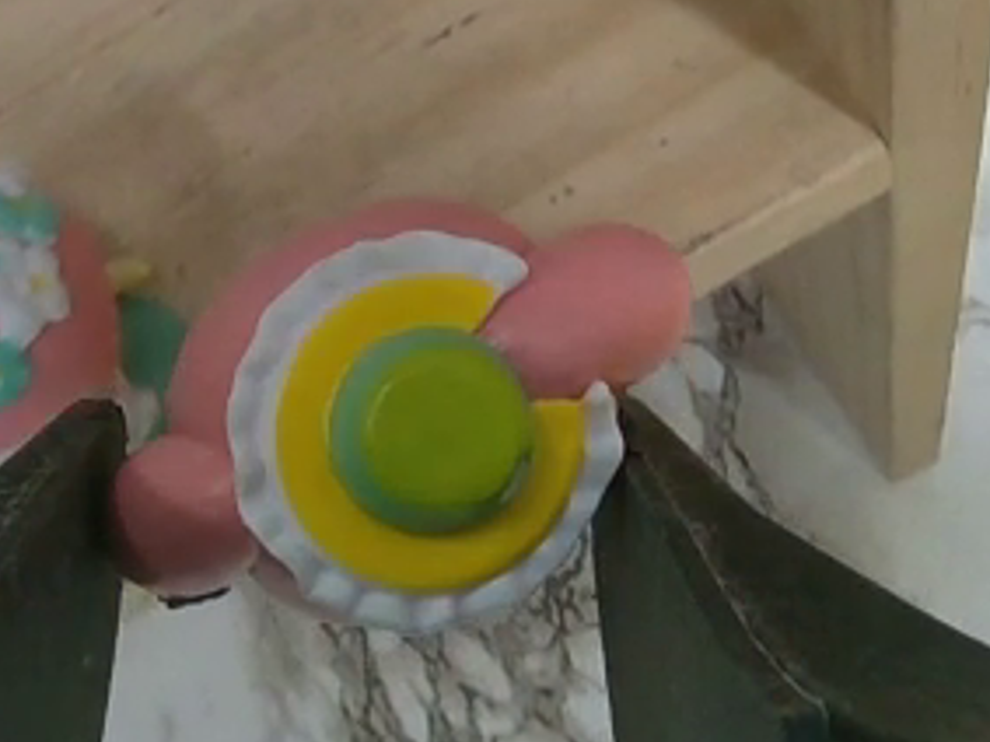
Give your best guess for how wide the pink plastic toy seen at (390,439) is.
4.0 cm

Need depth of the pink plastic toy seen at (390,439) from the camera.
10.9 cm

